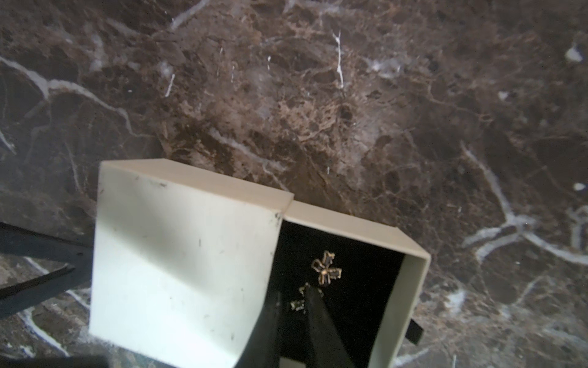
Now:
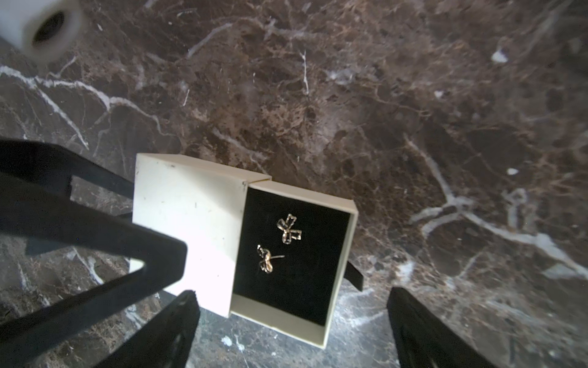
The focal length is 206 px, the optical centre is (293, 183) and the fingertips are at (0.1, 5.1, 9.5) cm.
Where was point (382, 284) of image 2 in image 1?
[428, 317]
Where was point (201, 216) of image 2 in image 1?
[209, 258]
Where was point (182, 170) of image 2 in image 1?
[178, 192]
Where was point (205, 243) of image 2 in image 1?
[214, 296]
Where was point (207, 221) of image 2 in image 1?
[218, 266]
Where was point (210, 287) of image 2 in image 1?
[217, 353]
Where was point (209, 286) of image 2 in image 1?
[215, 353]
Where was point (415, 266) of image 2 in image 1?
[466, 295]
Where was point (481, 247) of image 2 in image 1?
[541, 271]
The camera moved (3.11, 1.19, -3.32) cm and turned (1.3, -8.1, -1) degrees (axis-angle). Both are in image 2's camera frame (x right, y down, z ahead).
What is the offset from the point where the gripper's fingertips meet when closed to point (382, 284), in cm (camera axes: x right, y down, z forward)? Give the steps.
Same point in image 1: (428, 317)
Lens distortion: small
Corrected for the turn = (428, 317) rotated by (-1.3, 8.1, 1) degrees = (474, 343)
Shift in x = 474 - 382 = 92 px
Pixels from centre = 474 - 293 = 181 px
Depth = (focal length * move right - pixels from centre * move ahead) / shift = (206 * 3.11 - 181 * (-3.32)) / 92 = (640.66 - (-600.92)) / 92 = 1241.58 / 92 = 13.5 cm
Right of the camera ~ 5.8 cm
Down from the camera ~ 6.2 cm
From the fingertips = (right, down, depth) - fingertips = (5.8, 6.2, 13.5) - (0.1, 5.1, 9.5) = (5.7, 1.1, 4.0) cm
Between the fingers? no
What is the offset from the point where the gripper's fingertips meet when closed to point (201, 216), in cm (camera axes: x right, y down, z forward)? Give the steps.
Same point in image 1: (209, 258)
Lens distortion: small
Corrected for the turn = (209, 258) rotated by (-1.3, 8.1, 1) degrees = (240, 259)
Shift in y = 259 - 216 = 43 px
Pixels from centre = 259 - 183 = 76 px
Depth = (focal length * move down - pixels from centre * move ahead) / shift = (206 * 1.19 - 76 * (-3.32)) / 43 = (245.14 - (-252.32)) / 43 = 497.46 / 43 = 11.6 cm
Right of the camera ~ -5.2 cm
Down from the camera ~ 1.7 cm
From the fingertips = (right, down, depth) - fingertips = (-5.2, 1.7, 11.6) - (0.1, 5.1, 9.5) = (-5.3, -3.4, 2.1) cm
Between the fingers? no
